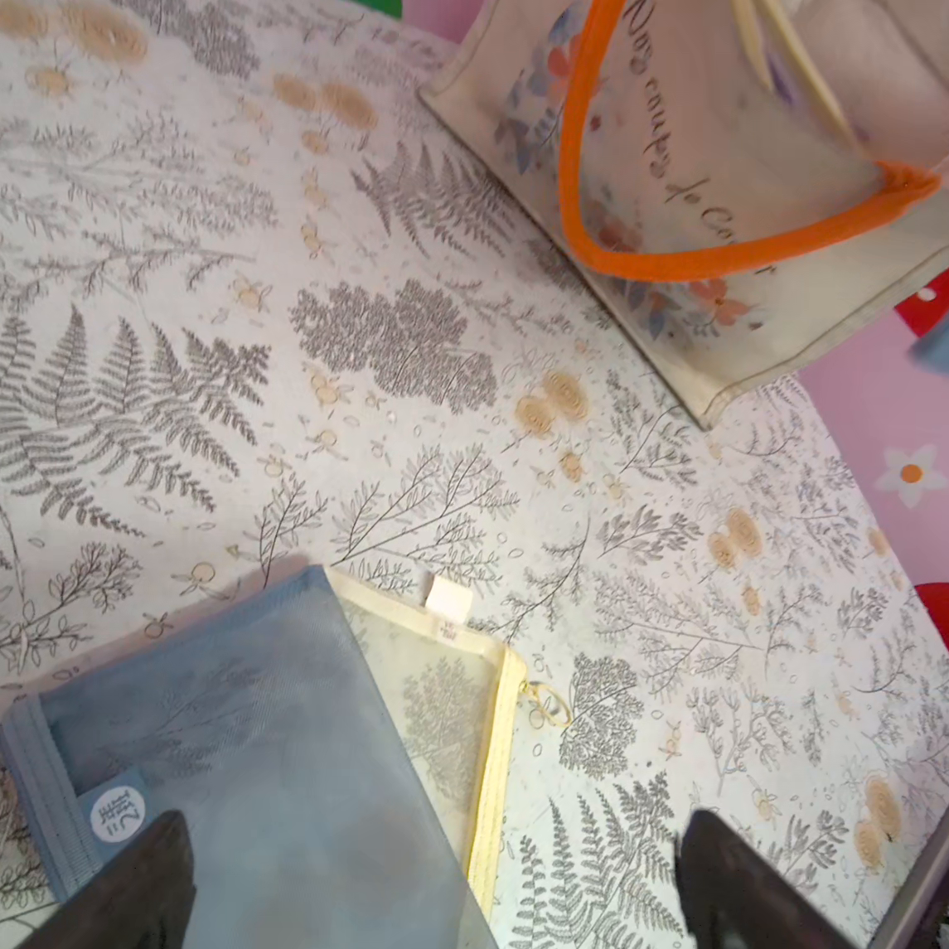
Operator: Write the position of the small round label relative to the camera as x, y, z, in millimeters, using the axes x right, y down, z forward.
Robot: (-105, 87, 179)
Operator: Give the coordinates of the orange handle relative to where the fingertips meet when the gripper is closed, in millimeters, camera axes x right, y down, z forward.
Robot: (207, -190, 154)
